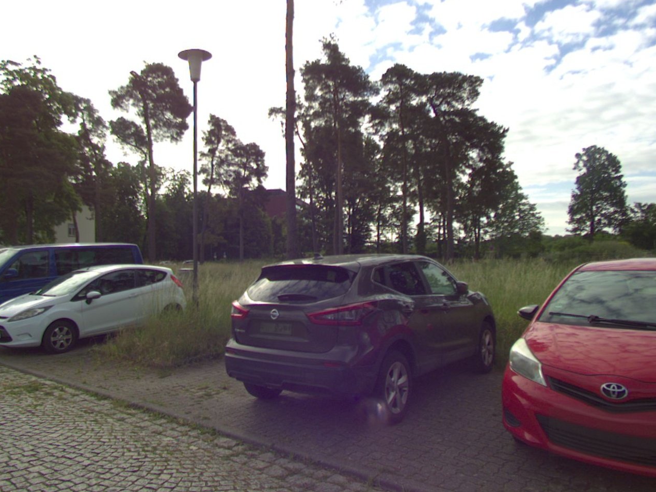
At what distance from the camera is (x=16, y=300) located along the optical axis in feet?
30.1

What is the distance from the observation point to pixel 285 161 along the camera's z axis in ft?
71.4

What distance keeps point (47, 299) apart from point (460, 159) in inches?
1802

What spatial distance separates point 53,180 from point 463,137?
33.8m

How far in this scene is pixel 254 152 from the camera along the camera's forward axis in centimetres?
7194

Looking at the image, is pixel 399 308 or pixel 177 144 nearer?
pixel 399 308

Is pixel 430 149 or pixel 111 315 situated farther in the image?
pixel 430 149

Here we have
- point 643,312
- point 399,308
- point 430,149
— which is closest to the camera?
point 399,308

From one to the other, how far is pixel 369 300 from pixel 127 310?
259 inches

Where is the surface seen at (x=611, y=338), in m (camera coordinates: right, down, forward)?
(2.00, 0.64, 3.91)

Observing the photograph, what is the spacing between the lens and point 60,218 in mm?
42913

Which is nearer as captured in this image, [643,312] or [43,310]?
[643,312]

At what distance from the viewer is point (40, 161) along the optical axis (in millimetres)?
33821

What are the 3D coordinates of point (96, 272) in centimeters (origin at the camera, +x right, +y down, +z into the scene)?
(-448, 49, 956)

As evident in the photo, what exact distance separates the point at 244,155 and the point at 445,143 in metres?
30.0

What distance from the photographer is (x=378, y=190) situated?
66642 millimetres

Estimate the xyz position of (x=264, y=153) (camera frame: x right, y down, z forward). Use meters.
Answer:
(-9.07, -12.60, 71.78)

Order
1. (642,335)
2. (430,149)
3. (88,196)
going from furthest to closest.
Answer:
1. (88,196)
2. (430,149)
3. (642,335)

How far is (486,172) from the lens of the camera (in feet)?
162

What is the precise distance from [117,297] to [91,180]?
67279 mm

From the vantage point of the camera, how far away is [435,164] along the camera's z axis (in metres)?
49.5

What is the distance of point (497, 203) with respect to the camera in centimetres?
4961

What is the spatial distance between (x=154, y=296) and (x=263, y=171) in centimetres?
6322
